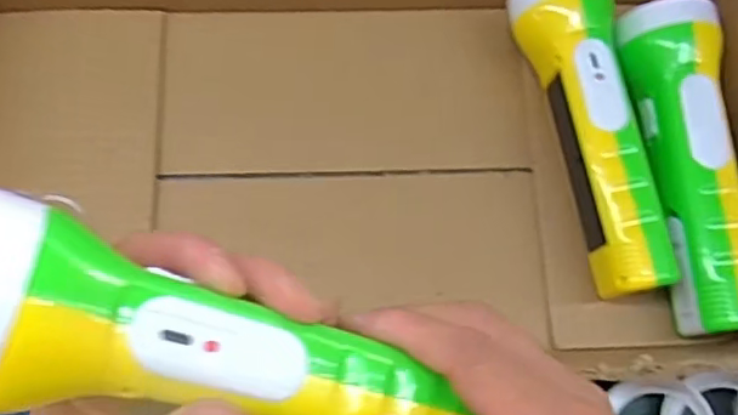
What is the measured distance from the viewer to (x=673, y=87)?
14.97 inches

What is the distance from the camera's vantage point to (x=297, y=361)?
20.0cm

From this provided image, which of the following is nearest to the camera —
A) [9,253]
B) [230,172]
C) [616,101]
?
[9,253]

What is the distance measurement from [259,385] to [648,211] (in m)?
0.240

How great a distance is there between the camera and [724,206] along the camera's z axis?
0.363m

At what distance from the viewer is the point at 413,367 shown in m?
0.224

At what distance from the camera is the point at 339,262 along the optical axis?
398 millimetres

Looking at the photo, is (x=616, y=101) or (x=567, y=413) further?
(x=616, y=101)

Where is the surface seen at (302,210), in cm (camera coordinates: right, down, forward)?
(-3.6, 0.2, 40.3)

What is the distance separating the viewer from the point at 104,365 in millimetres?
177

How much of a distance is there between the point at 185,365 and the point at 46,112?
26.8 centimetres

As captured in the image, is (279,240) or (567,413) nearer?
(567,413)

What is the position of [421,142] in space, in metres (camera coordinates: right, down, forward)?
(0.030, -0.036, 0.417)

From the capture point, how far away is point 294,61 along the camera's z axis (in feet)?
1.405

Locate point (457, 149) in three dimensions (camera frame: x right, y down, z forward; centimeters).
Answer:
(5.0, -3.2, 41.8)

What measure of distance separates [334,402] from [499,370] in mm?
49

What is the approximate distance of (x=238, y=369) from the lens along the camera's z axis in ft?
0.626

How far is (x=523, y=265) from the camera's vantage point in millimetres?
395

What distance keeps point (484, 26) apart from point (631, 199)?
140mm

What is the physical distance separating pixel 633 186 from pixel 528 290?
0.077 meters

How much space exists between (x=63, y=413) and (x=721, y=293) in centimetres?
29.2

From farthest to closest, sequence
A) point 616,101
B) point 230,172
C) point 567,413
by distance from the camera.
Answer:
point 230,172 > point 616,101 > point 567,413

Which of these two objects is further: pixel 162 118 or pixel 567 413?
pixel 162 118
